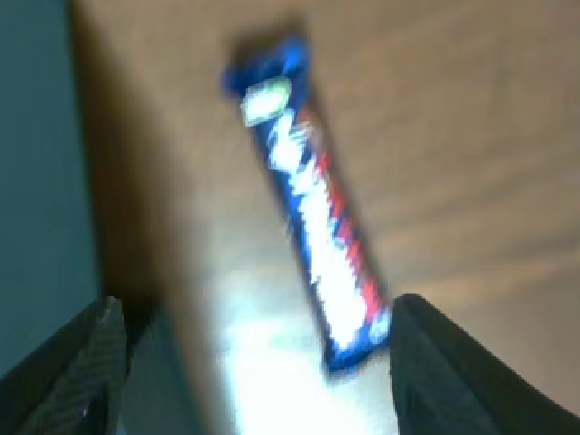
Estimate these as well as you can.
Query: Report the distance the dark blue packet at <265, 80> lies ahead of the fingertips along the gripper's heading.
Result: 14.7 cm.
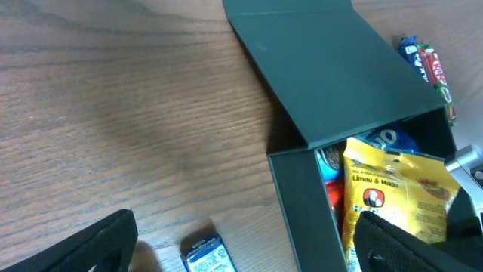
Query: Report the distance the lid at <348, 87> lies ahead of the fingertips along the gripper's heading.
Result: 18.2 cm.
